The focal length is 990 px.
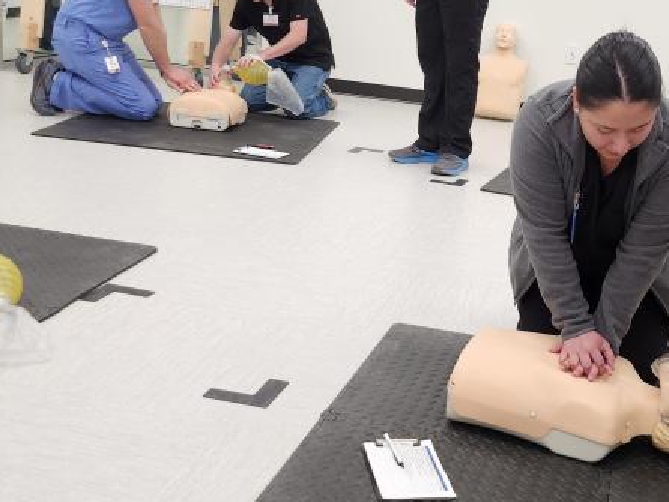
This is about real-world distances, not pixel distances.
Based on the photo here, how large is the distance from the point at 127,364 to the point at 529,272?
87 cm

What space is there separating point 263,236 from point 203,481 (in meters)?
1.40

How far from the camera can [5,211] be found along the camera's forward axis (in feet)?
10.2

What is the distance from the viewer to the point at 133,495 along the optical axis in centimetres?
166

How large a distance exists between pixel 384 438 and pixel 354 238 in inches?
52.8

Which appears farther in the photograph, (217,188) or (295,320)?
(217,188)

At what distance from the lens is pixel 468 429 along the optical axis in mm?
1901

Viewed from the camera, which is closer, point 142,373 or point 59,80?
point 142,373

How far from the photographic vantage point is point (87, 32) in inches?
176

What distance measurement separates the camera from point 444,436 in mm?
1874

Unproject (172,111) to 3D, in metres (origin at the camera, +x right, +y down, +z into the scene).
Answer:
(-0.71, -0.62, 4.49)

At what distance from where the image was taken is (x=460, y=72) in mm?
4006

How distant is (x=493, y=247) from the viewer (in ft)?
10.3

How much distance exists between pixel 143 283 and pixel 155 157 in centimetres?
144

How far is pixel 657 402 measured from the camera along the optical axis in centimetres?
180

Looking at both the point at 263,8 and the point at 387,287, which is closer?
the point at 387,287

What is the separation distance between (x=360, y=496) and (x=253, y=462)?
22 centimetres

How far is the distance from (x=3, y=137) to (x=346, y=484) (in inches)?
112

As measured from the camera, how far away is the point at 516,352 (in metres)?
1.85

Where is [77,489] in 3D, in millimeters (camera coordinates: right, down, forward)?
(-413, 387, 1672)

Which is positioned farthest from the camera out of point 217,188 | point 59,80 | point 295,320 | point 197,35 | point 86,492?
point 197,35

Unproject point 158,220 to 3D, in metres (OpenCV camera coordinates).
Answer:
(-0.53, -0.10, 3.11)

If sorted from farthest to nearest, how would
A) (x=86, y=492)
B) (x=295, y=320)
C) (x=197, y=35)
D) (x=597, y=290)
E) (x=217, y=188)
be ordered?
(x=197, y=35), (x=217, y=188), (x=295, y=320), (x=597, y=290), (x=86, y=492)
